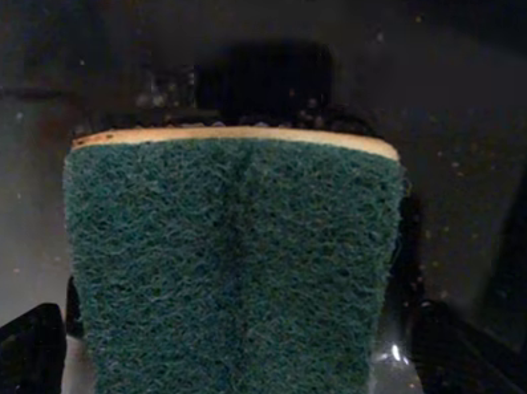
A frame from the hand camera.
The Euclidean distance from the gripper fingertips to the green-faced sponge @ (234,271) is 2.4 cm.
